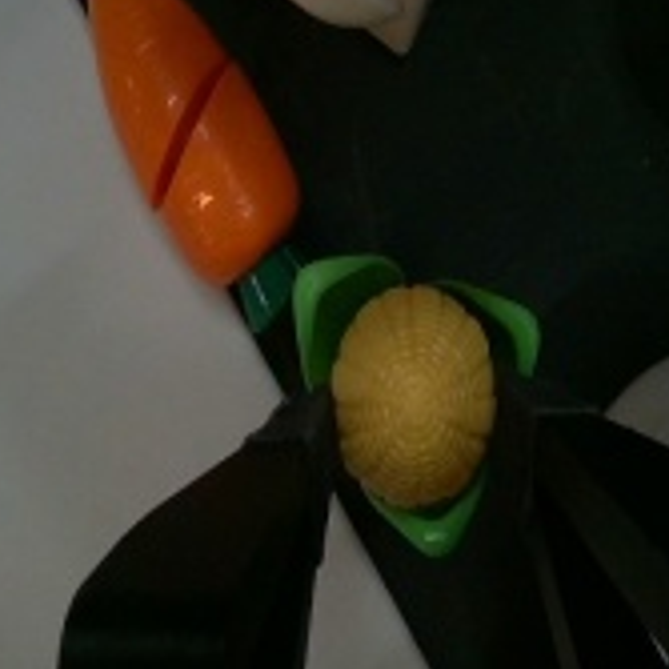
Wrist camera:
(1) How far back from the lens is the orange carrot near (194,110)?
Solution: about 0.160 m
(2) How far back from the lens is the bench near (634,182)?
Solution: about 0.186 m
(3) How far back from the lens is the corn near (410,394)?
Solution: about 0.132 m
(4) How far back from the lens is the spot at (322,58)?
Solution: about 0.185 m
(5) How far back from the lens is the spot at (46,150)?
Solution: about 0.184 m
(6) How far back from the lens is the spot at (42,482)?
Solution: about 0.184 m
